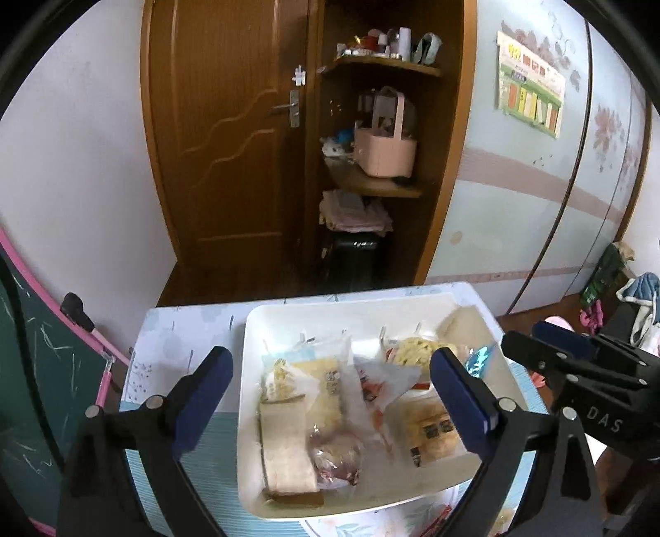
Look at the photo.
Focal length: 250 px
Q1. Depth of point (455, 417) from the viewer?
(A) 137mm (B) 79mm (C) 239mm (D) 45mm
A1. B

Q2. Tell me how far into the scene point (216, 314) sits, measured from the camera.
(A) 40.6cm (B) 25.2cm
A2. A

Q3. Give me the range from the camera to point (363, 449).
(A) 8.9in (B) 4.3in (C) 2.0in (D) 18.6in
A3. A

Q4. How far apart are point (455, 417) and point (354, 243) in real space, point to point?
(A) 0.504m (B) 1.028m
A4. B

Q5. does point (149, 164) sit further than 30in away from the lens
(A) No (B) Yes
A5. B

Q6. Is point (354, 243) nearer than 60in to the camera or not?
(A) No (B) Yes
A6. B

